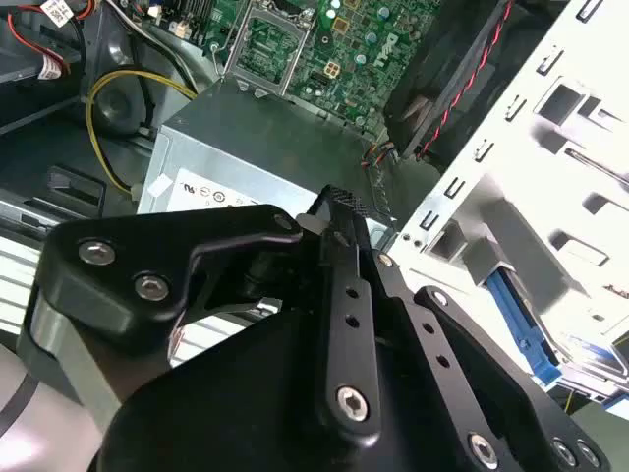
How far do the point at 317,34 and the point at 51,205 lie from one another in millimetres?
220

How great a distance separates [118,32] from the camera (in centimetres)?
31.0

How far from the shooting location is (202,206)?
0.22 metres

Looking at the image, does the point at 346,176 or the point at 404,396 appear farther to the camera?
the point at 346,176

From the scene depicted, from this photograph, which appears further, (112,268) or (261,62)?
(261,62)

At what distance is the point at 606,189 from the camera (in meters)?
0.37

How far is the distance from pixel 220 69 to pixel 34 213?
178 mm

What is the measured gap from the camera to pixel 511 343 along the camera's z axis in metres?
0.49

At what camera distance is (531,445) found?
0.08 meters

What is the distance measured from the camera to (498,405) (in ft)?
0.31

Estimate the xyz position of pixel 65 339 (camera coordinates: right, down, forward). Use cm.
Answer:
(-4.4, 1.9, 6.9)

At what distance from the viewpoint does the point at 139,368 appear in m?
0.07

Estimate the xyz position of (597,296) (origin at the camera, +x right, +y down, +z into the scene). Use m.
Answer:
(0.332, 0.073, 0.450)

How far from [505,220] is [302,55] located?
0.23 m

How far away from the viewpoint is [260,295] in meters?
0.11

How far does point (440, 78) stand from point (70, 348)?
7.81 inches

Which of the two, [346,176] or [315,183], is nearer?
[315,183]

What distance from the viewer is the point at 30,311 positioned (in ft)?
0.24

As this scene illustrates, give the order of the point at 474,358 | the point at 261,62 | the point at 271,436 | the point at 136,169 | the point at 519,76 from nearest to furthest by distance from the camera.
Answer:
the point at 271,436 < the point at 474,358 < the point at 519,76 < the point at 261,62 < the point at 136,169

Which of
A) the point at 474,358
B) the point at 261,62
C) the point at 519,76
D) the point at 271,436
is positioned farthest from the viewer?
the point at 261,62

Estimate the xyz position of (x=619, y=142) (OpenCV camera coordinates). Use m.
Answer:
(0.274, -0.082, 0.344)

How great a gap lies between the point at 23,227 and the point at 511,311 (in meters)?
0.37

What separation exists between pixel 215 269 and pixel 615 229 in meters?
0.44
